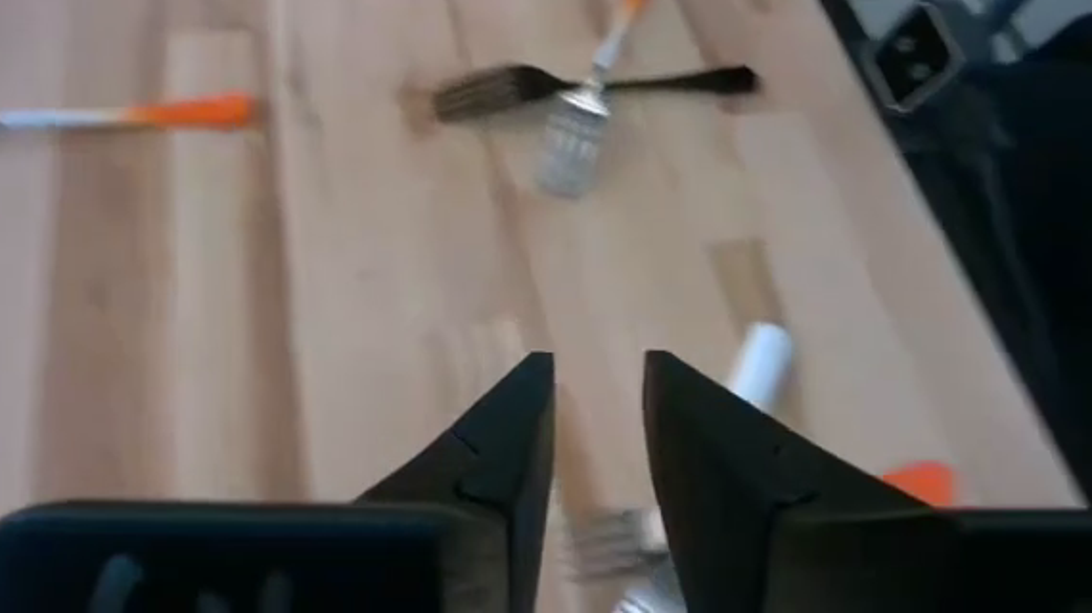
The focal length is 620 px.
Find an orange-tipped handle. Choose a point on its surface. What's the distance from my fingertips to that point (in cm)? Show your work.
Where the fingertips would meet: at (607, 382), depth ≈ 11.0 cm
Orange-tipped handle: at (225, 112), depth ≈ 27.4 cm
Forward = object depth − fingertip depth = 27.4 − 11.0 = 16.4 cm
Right of the fingertips ≈ -15.5 cm
Down from the fingertips ≈ -9.1 cm
Total distance = √(forward² + right² + down²) = √(16.4² + (-15.5)² + (-9.1)²) = 24.3 cm
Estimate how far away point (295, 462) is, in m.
0.22
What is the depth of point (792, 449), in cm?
7.0
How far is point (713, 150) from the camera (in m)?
0.31
